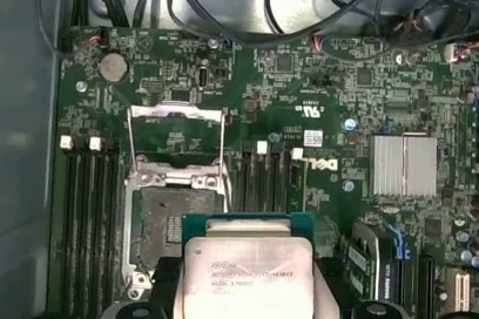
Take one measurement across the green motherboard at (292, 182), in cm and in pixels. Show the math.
Real span ~ 30.2 cm
Edges: (54, 173), (478, 189)
Span in pixels = sqrt((478 - 54)**2 + (189 - 173)**2) = 424 px
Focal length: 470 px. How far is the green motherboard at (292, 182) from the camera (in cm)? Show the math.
Distance = focal length * real span / span in pixels = 470 * 30.2 / 424 = 33.5 cm
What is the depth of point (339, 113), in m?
0.334
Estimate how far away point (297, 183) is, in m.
0.323
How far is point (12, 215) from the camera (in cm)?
27.7
